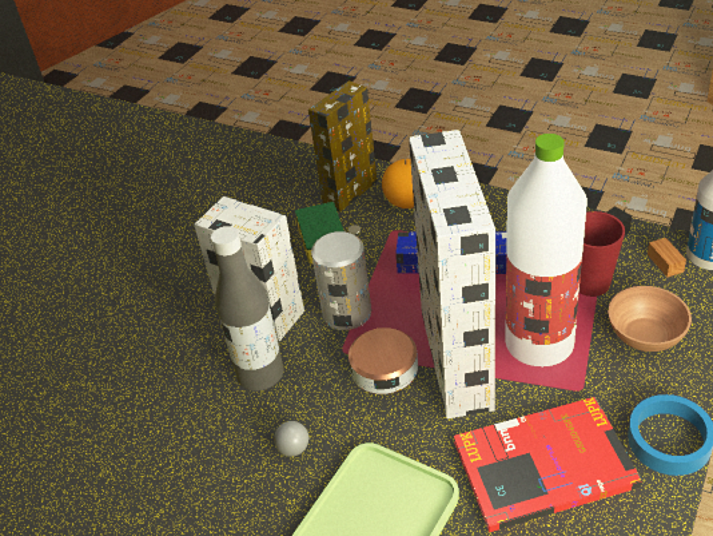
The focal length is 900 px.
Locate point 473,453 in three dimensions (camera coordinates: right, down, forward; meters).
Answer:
(0.132, 0.209, 1.017)

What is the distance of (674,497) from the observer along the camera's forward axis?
962 mm

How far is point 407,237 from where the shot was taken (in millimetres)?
1258

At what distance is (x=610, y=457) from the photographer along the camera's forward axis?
0.99m

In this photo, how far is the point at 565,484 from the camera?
0.97 m

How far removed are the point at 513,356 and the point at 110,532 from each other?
512 millimetres

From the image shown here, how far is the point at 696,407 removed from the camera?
101.5 centimetres

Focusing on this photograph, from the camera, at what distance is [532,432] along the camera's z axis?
3.376 ft

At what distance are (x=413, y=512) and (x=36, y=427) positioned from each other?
479 millimetres

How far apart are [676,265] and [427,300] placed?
14.48 inches

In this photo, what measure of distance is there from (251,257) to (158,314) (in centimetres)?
22.4

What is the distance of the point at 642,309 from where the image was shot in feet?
3.77

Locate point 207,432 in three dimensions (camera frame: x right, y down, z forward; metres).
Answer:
(-0.177, 0.196, 1.096)

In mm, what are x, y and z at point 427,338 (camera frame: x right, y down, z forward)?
(93, 92, 1164)

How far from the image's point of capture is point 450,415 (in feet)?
3.50

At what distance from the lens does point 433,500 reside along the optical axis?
99.0 centimetres

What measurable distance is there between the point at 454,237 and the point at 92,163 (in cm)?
86.1
